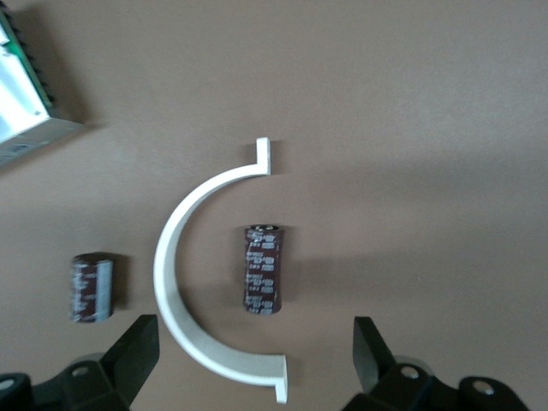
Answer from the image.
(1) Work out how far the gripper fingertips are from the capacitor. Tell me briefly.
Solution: Around 2.9 inches, I'd say.
